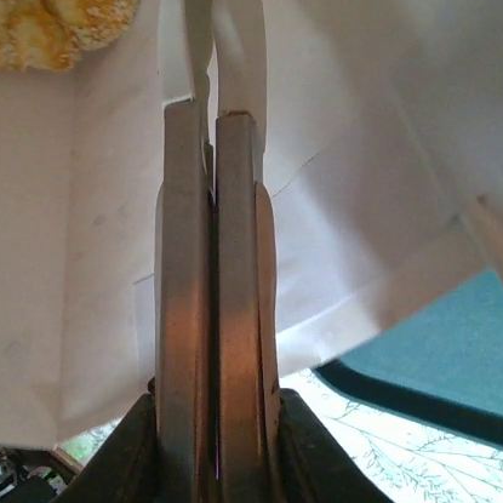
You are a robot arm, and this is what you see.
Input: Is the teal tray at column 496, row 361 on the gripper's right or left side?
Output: right
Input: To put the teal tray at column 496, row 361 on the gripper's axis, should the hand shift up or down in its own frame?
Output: down
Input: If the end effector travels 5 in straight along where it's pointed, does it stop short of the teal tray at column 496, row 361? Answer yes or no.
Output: no
